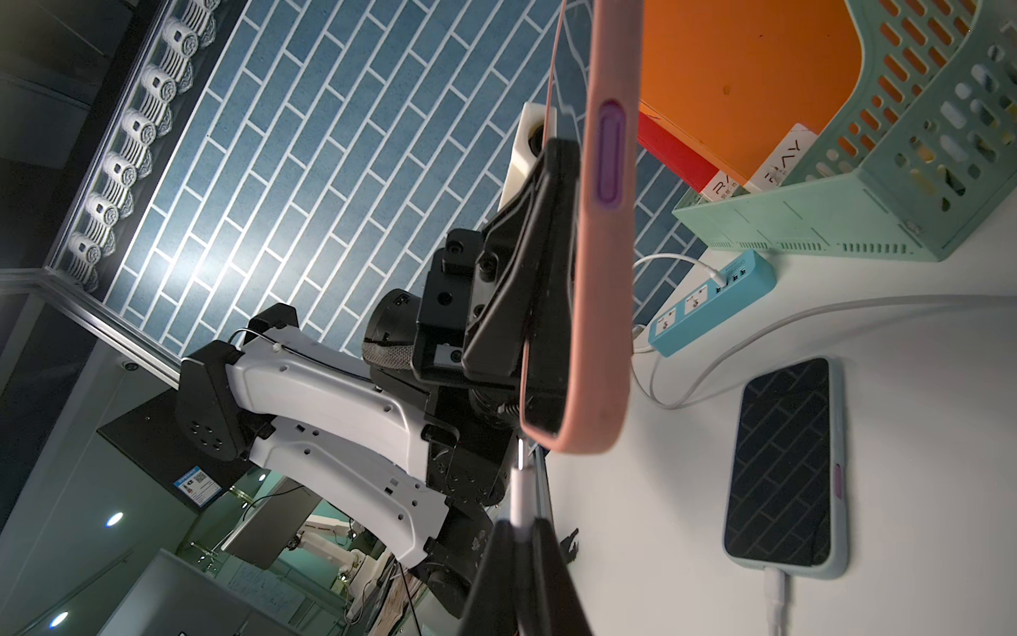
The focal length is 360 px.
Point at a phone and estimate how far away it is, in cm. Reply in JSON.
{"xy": [785, 526], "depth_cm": 22.2}
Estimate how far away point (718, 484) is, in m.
0.293
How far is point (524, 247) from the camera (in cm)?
11.4
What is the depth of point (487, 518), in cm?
39.5
